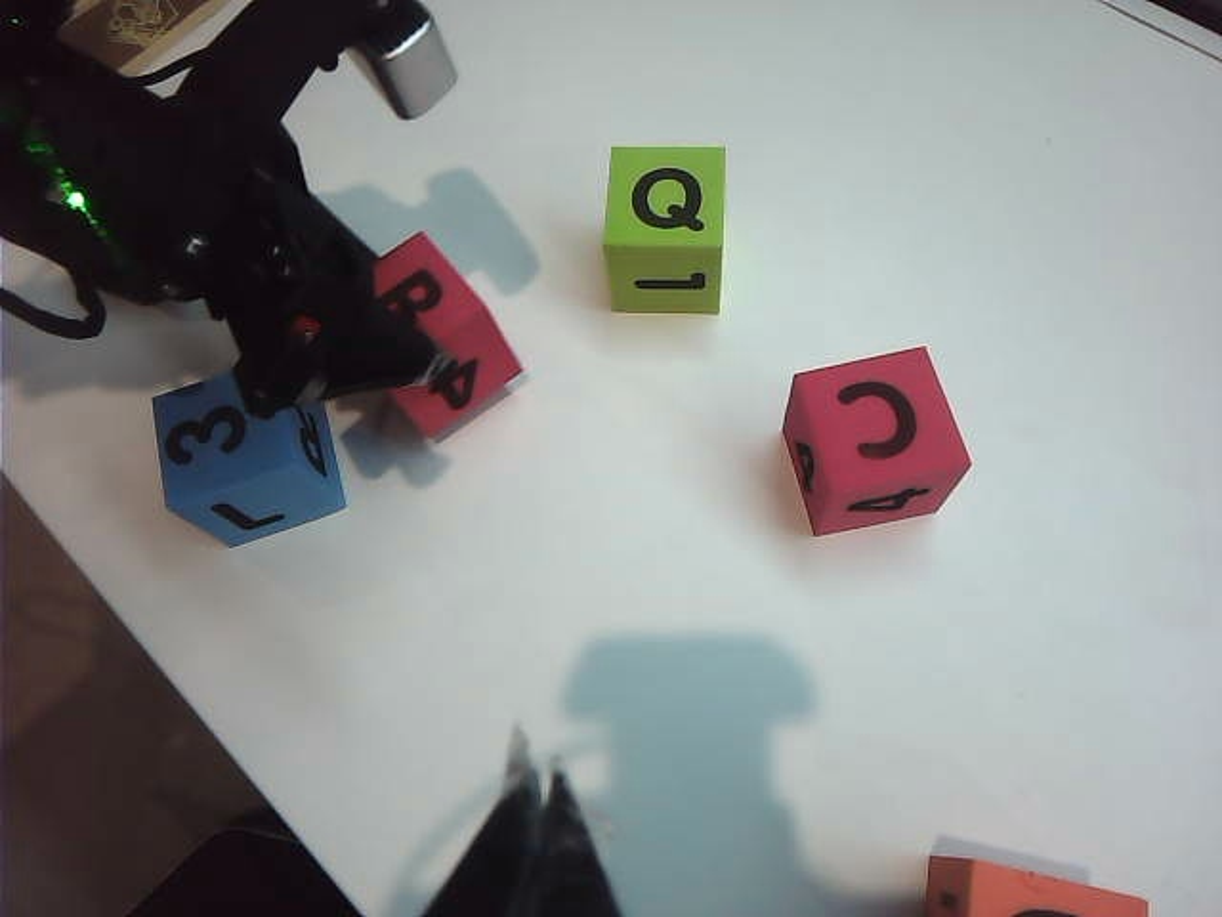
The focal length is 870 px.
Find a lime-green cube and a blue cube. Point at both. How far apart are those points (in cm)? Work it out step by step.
Lime-green cube: at (663, 230), depth ~ 35.7 cm
Blue cube: at (243, 476), depth ~ 32.5 cm
Gap in the image plane ~ 18.7 cm
Depth gap = 35.7 - 32.5 = 3.2 cm
Distance = sqrt(gap in the image plane**2 + depth gap**2) = sqrt(18.7**2 + 3.2**2) = 19.0 cm
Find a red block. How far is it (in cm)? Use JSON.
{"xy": [871, 434], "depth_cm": 31.5}
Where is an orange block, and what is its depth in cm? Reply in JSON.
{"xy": [965, 887], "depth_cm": 26.1}
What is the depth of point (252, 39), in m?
0.243
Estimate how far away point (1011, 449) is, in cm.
36.1
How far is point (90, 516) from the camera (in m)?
0.381
